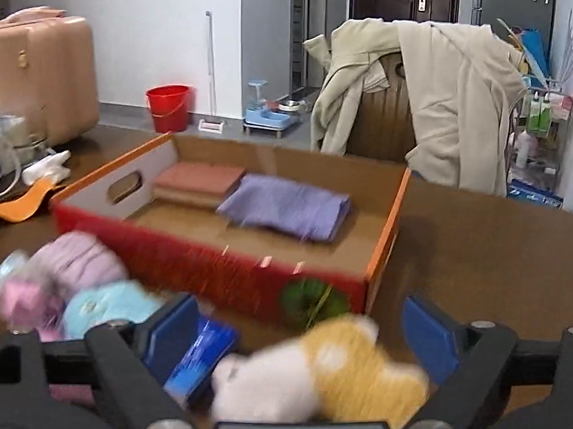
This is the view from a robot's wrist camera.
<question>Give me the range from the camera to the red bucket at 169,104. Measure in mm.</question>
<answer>approx. 2981 millimetres</answer>
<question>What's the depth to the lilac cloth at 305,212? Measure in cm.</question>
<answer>approx. 49.6 centimetres</answer>
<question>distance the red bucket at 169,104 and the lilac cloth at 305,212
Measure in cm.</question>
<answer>approx. 274.1 centimetres</answer>
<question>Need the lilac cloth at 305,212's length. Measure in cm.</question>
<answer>approx. 12.8 centimetres</answer>
